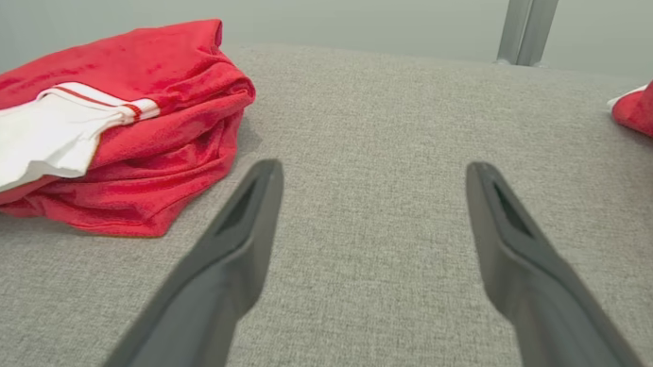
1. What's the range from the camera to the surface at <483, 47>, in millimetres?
I'd say 726mm.
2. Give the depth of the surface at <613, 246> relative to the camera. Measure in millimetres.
232mm or so.
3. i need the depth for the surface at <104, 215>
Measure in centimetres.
The depth is 25.1cm.
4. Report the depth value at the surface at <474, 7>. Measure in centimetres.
That's 68.7cm.
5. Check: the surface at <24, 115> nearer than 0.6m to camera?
Yes
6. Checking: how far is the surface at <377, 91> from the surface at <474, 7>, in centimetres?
They're about 42.2cm apart.
